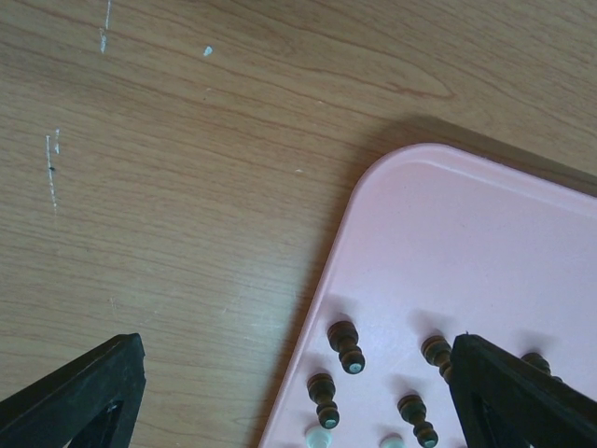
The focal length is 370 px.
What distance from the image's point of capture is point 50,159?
6.05 inches

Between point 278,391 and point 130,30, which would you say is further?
point 278,391

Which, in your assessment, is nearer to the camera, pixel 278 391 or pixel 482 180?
pixel 482 180

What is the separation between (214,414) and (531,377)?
0.609ft

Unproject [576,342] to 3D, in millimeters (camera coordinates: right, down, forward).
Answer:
(170, 70, 218)

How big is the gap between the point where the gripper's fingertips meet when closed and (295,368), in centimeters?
10.5

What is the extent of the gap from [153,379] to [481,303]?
18.5 centimetres

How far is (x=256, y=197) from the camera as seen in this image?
0.558 feet

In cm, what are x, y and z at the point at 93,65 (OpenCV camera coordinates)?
(-8.0, -6.4, 14.4)

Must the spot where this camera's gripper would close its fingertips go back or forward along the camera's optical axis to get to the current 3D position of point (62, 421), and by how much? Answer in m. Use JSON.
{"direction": "back", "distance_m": 0.031}

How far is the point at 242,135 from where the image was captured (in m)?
0.16

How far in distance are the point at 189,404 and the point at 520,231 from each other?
202mm

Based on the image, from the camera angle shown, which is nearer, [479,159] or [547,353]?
[479,159]

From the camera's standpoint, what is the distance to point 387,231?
0.18 m

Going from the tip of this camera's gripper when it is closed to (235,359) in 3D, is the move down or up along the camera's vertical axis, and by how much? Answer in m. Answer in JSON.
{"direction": "down", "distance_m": 0.038}

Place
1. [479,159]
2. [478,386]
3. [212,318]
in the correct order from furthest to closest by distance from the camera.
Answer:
[212,318] → [479,159] → [478,386]

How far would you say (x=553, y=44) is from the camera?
0.533 feet

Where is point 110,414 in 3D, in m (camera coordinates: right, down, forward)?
(-0.042, 0.043, 0.081)

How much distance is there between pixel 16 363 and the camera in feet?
0.60

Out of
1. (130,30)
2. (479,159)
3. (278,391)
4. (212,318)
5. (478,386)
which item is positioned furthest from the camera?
(278,391)

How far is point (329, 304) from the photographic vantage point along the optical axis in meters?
0.19

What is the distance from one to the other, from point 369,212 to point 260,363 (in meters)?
0.10

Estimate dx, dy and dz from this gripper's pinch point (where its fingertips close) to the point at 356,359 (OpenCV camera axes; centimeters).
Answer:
(2.9, 2.9, 7.7)

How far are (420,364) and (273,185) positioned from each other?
0.444 ft

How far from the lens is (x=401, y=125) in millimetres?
167

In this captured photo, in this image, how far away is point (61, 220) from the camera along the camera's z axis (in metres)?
0.16

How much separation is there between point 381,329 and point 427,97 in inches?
4.75
